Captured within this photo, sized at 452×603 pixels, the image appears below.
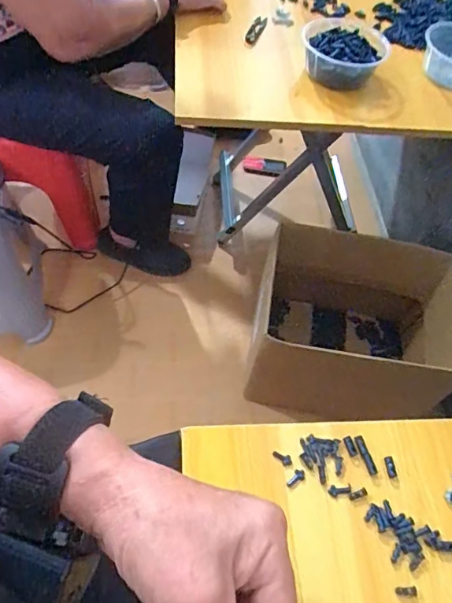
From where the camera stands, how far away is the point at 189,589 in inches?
7.82

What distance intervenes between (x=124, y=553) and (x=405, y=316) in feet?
3.199

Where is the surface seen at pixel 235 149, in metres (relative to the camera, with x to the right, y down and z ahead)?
(0.028, -0.434, 1.347)

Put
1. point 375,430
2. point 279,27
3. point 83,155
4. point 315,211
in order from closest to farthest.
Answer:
point 375,430, point 279,27, point 83,155, point 315,211

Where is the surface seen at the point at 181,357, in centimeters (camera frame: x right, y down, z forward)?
(-10.0, 12.7, 106.1)

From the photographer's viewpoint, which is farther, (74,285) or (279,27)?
(74,285)

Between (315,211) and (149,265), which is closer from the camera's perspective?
(149,265)

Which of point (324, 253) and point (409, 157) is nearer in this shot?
point (324, 253)

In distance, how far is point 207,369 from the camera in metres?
1.059

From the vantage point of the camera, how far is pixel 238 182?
1.400m

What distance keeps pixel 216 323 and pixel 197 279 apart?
0.147 metres

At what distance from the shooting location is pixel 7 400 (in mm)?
241

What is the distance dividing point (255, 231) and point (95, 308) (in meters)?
0.446

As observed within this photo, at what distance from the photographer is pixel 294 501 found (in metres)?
0.416

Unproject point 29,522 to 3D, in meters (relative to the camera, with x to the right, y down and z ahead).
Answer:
(-0.100, 0.112, 0.238)

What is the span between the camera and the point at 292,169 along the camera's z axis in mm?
1037

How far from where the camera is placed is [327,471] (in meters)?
0.432

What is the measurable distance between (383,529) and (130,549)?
28.2 cm

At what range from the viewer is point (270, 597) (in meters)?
0.220

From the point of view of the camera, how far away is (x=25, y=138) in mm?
954

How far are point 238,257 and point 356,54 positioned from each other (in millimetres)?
572

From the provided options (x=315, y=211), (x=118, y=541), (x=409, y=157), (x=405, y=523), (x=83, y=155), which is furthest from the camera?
(x=315, y=211)

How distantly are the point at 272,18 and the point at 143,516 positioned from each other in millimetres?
946
